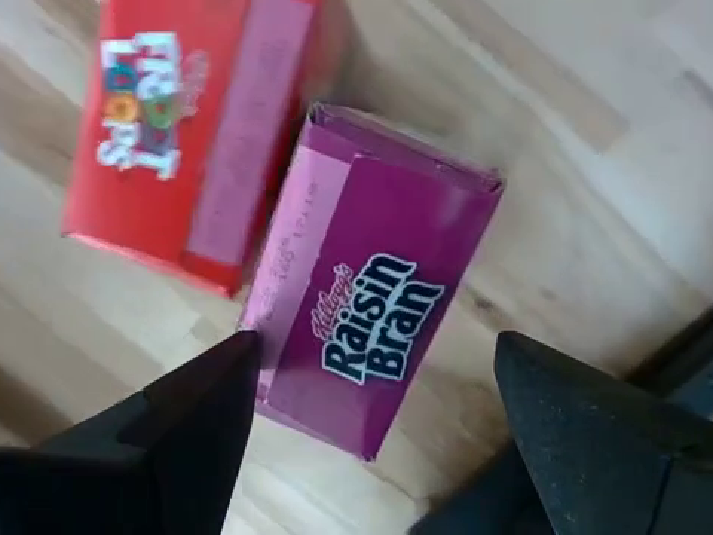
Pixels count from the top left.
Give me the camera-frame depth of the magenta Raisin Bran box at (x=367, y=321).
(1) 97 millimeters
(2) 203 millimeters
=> (1)
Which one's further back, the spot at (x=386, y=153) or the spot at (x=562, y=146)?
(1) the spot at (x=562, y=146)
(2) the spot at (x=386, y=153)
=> (1)
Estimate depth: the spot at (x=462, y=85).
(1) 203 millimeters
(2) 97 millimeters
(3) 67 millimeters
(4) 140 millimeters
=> (1)
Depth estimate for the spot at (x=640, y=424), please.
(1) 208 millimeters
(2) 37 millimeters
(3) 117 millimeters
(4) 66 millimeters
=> (4)
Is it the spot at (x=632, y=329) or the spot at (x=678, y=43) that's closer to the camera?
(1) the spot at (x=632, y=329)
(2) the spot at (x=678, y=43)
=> (2)
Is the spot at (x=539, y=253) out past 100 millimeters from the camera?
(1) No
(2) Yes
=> (2)
